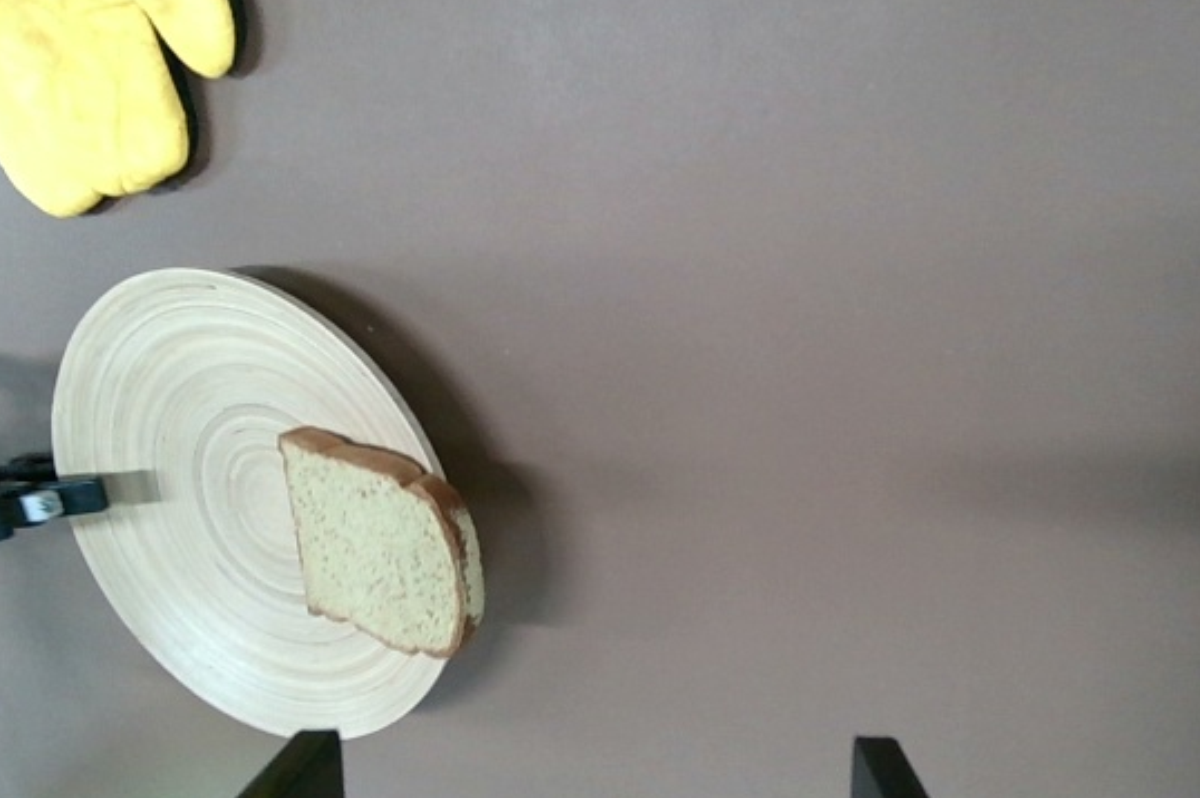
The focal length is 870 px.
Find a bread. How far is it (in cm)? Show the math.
Position in the image: (391, 560)
Edges: (369, 445), (405, 652)
Size in pixels = sqrt((405 - 369)^2 + (652 - 445)^2) = 210 px
Actual size ≈ 11.7 cm
Depth = focal length * actual size / size in pixels = 870 * 11.7 / 210 = 48.5 cm
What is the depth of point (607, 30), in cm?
36.7
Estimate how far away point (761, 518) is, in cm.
42.3
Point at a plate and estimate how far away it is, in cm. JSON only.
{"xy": [192, 364], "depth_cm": 49.9}
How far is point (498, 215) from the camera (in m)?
0.418
